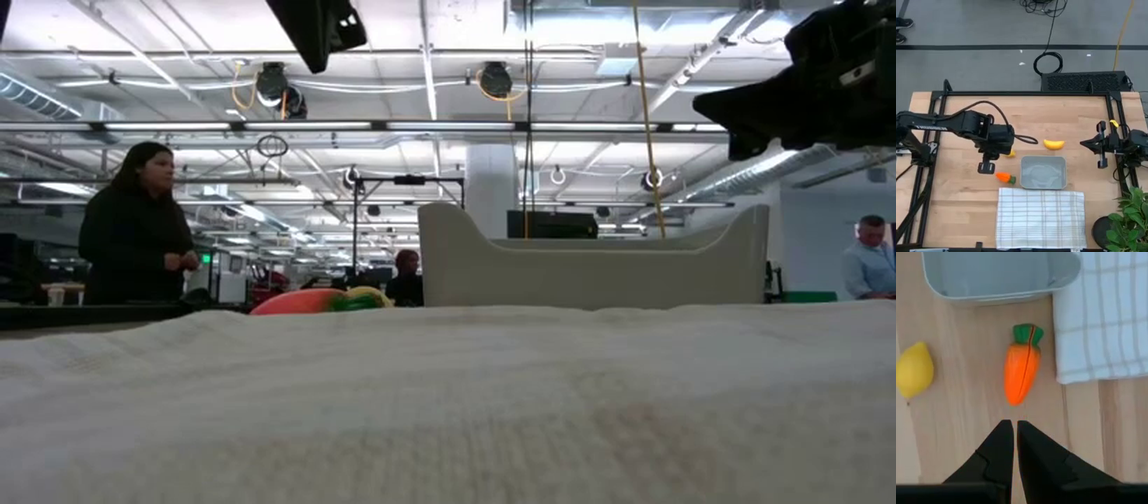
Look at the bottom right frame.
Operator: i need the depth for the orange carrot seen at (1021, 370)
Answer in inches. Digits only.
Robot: 11
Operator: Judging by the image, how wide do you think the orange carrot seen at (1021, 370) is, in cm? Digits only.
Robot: 4
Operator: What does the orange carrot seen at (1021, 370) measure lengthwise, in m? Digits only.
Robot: 0.09
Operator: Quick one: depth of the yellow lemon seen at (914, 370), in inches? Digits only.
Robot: 10
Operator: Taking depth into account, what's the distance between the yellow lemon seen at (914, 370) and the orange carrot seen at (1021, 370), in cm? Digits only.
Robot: 11
